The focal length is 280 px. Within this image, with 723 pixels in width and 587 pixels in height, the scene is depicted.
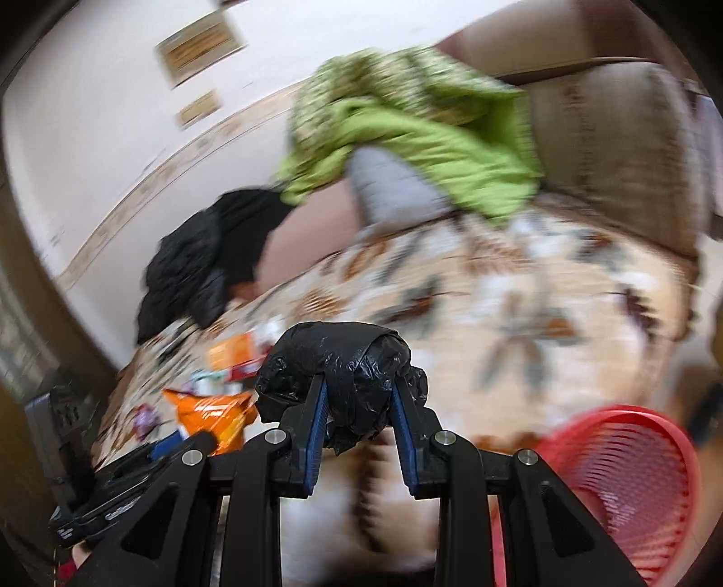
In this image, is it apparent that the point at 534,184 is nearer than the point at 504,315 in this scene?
No

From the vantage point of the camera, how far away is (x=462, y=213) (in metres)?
0.588

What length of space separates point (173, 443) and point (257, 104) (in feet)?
3.522

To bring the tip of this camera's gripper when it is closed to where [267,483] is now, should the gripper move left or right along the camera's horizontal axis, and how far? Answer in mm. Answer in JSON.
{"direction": "left", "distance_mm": 24}

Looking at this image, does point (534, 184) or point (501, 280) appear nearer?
point (501, 280)

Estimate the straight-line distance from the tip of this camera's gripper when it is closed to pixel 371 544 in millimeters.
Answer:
181

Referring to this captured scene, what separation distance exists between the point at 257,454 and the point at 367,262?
22.31 inches

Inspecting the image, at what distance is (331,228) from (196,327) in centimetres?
49.2

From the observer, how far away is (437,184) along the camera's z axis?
1.951 ft

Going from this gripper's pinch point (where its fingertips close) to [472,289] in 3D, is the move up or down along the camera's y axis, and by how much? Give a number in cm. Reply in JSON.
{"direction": "up", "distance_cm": 7.0}

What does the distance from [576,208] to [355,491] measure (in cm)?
63.7

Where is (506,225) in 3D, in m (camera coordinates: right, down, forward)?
(0.298, -0.172, 0.475)

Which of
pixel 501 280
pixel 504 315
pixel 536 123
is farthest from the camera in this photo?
pixel 536 123

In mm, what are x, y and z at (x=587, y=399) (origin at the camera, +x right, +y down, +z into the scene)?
(226, 86, 192)

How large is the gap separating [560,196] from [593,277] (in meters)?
0.317

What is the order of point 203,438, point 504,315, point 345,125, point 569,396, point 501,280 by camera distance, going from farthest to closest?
point 345,125 → point 501,280 → point 504,315 → point 569,396 → point 203,438

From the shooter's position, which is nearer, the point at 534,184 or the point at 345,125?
the point at 534,184

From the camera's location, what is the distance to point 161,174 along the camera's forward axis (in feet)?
2.537

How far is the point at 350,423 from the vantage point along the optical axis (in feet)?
0.378

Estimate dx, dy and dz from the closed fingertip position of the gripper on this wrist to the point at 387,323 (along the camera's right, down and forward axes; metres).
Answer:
(0.046, -0.019, 0.284)

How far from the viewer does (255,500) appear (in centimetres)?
5.2

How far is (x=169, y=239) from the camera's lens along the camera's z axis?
2.538 feet

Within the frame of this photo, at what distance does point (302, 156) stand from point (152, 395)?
2.587 ft

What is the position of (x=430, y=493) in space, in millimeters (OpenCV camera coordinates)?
(21, 52, 65)

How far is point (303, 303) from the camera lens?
58.0cm

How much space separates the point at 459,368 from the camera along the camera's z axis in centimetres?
28.9

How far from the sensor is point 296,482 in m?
0.064
